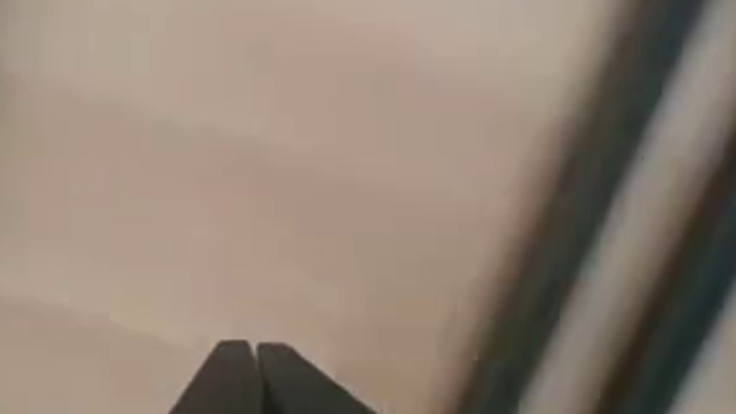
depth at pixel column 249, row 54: 331 millimeters
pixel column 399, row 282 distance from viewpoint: 357 millimeters
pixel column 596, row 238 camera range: 356 millimeters
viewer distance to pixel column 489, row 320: 368 millimeters
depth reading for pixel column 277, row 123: 338 millimeters
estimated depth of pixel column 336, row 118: 340 millimeters
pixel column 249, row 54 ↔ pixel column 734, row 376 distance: 239 millimeters
